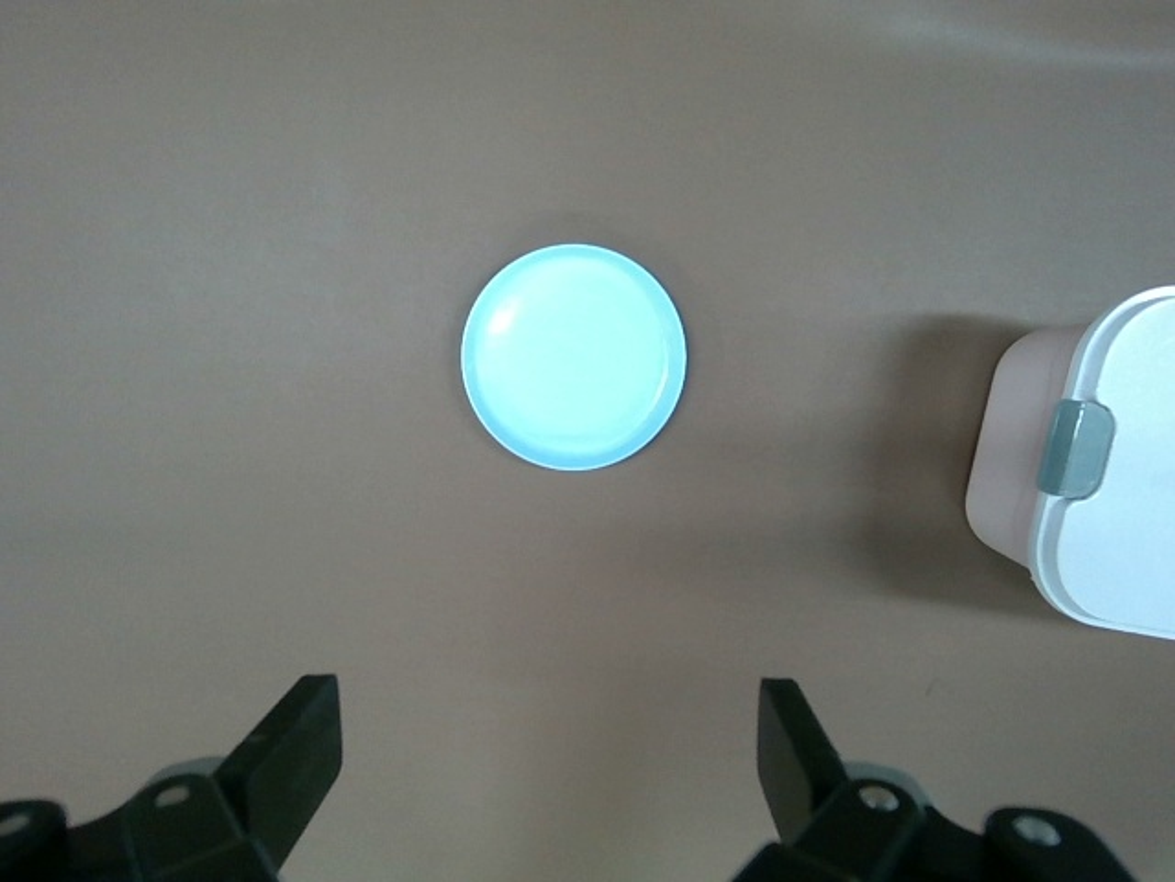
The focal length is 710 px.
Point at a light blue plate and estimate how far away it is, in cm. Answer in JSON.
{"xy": [573, 348], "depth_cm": 60.1}
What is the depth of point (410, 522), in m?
0.62
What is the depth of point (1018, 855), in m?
0.09
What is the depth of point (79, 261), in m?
0.58
